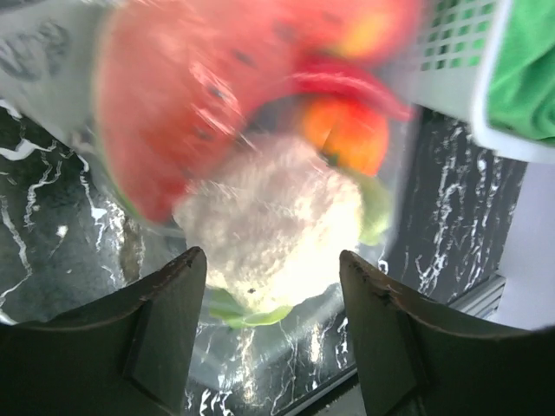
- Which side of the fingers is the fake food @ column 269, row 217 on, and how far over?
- left by 3 mm
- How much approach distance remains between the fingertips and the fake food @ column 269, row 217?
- 24 mm
